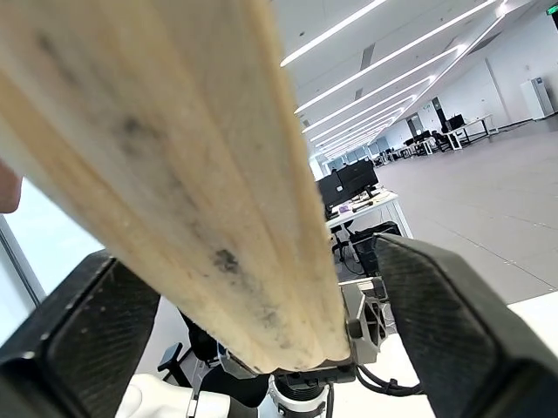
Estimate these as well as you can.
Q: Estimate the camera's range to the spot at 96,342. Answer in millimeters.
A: 69 mm
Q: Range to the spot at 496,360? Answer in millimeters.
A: 52 mm
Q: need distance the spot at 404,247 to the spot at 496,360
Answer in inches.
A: 1.3 in
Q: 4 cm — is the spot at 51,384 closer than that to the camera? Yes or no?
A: No
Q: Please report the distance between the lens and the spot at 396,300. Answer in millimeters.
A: 82 mm
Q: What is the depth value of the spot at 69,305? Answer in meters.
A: 0.061 m
